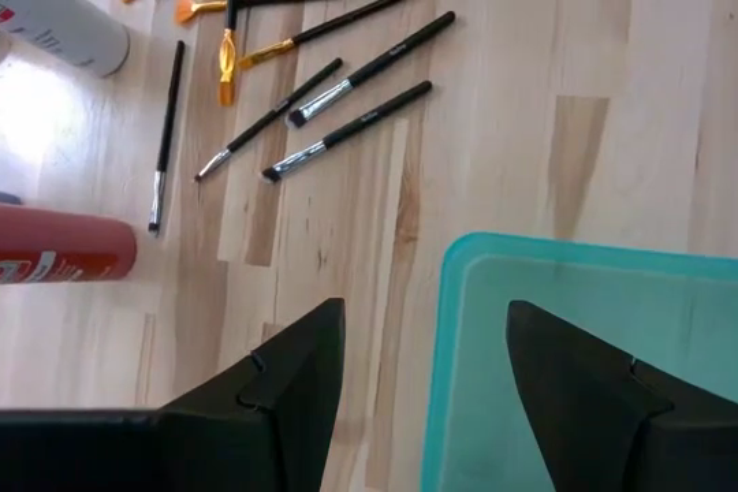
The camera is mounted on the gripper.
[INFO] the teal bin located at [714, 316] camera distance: 25.6 cm
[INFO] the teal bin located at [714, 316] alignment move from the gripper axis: 18.2 cm right; 6.8 cm down
